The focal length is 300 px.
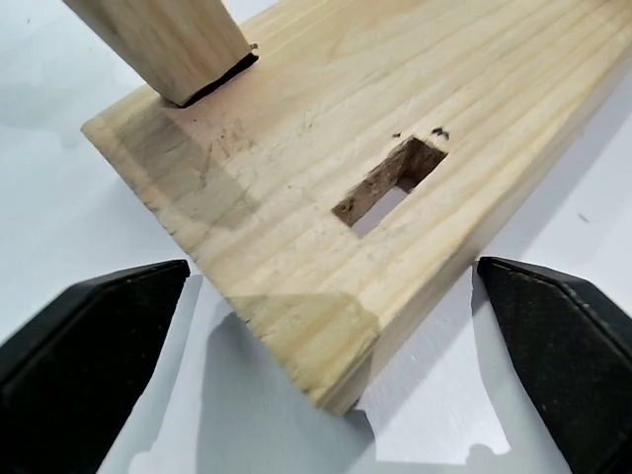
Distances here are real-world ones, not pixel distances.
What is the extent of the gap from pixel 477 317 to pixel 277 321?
6.5 cm

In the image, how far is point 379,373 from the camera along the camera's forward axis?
0.092m

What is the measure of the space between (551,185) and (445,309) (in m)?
0.065

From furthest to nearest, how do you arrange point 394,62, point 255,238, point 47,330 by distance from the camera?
point 394,62 > point 255,238 > point 47,330

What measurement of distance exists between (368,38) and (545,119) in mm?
68

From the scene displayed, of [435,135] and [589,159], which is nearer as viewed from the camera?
[435,135]

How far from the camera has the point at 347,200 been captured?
0.084 metres

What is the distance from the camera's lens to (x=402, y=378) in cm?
9.1

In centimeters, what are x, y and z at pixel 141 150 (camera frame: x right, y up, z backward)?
(-6.2, 3.3, -10.0)

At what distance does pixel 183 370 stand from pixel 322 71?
0.113 m

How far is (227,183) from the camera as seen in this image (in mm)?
89

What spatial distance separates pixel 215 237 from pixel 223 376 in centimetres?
4.6

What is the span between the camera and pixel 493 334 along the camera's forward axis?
0.093 m

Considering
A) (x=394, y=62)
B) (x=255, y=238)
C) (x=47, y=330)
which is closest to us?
(x=47, y=330)

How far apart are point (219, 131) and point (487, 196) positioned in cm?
8.4

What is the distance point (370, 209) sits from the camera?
98mm

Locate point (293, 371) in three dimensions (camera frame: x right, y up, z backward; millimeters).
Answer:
(-7, -25, -63)

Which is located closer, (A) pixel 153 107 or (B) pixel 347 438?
(B) pixel 347 438

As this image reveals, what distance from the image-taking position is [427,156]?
91 mm

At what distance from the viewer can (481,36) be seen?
106mm

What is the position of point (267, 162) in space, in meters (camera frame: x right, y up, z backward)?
(-0.019, 0.027, -0.091)

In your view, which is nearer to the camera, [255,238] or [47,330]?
[47,330]

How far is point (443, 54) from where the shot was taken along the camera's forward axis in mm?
104
